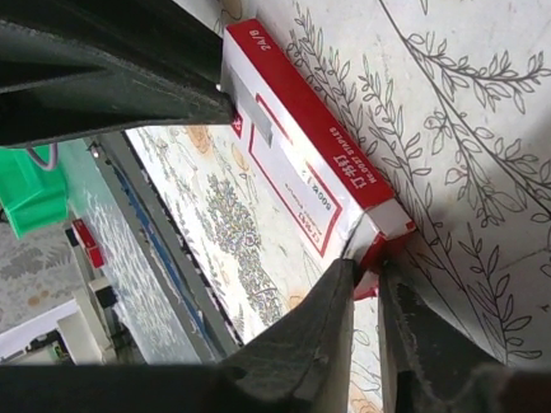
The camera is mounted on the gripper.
How far off is point column 341, row 64 from whoever took this picture?
A: 63 millimetres
B: 91 millimetres
C: 43 millimetres
D: 133 millimetres
D
What's the camera's distance to point column 76, row 109?
A: 185 millimetres
B: 303 millimetres
A
Give me the range from the camera to point column 111, row 357.
A: 2519 millimetres
B: 654 millimetres
C: 1025 millimetres
D: 1607 millimetres
C
Calculate the distance from point column 532, row 267 to point column 111, row 357.
A: 1574 millimetres
B: 2444 millimetres
C: 1013 millimetres
C
